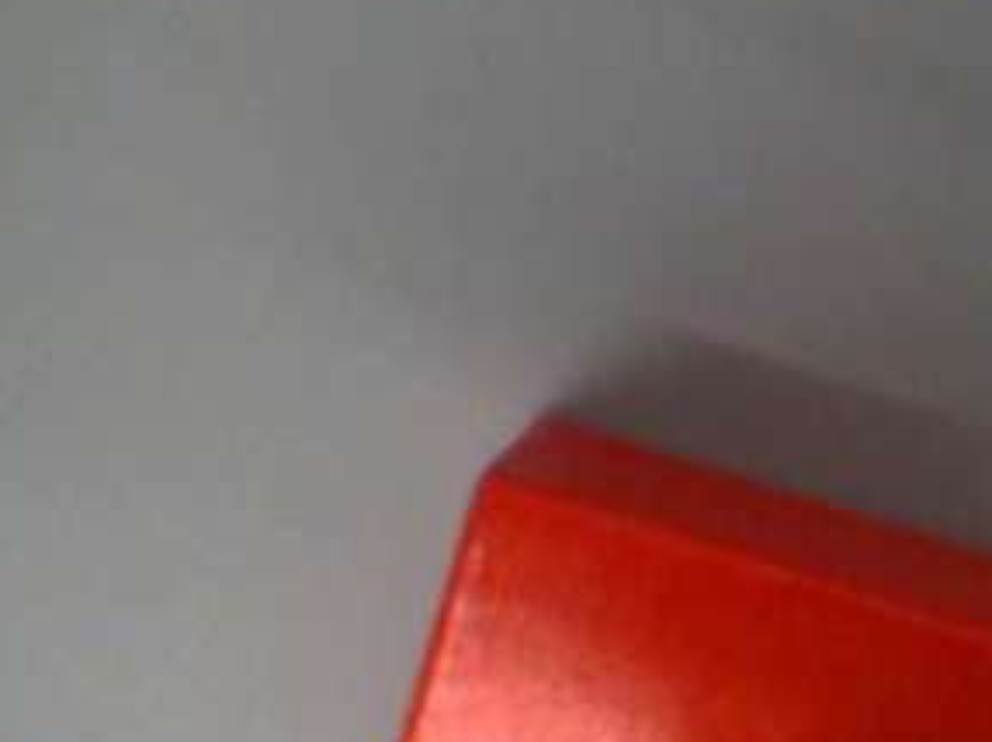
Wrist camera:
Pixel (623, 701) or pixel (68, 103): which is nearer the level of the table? pixel (68, 103)
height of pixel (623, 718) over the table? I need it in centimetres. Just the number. 2.2
